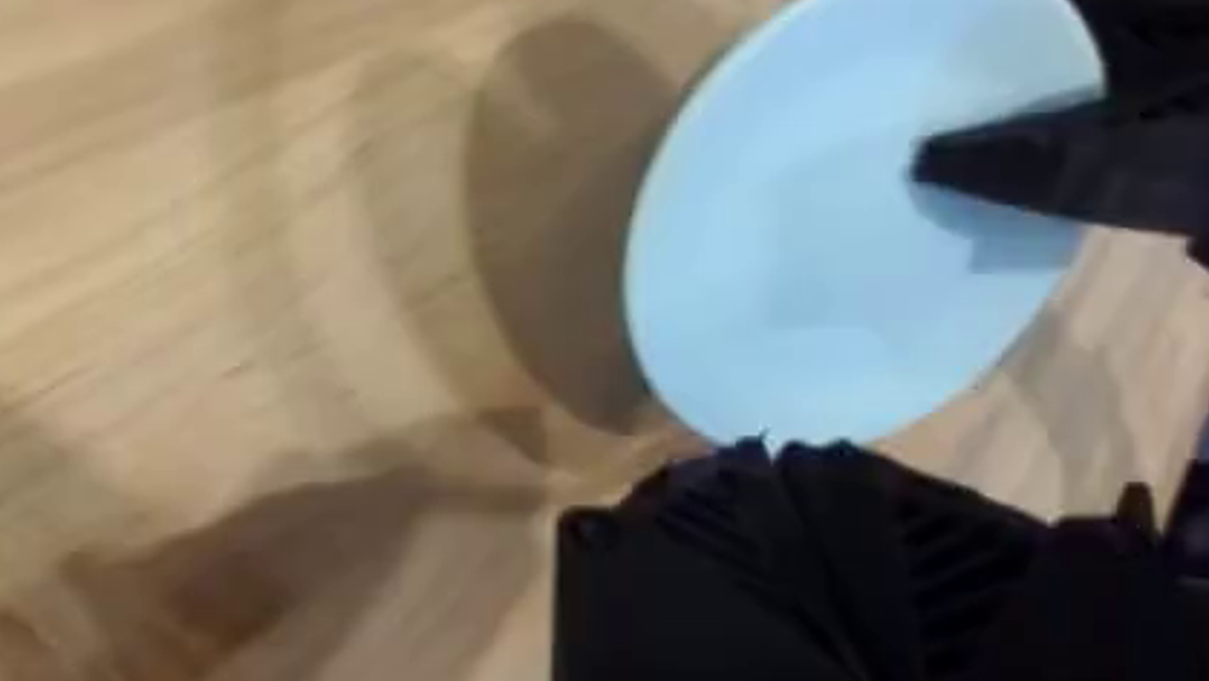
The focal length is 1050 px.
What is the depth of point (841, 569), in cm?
15.9
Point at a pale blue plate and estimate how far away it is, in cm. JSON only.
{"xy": [832, 287], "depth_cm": 23.1}
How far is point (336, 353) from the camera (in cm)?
21.4
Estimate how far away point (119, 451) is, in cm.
18.3
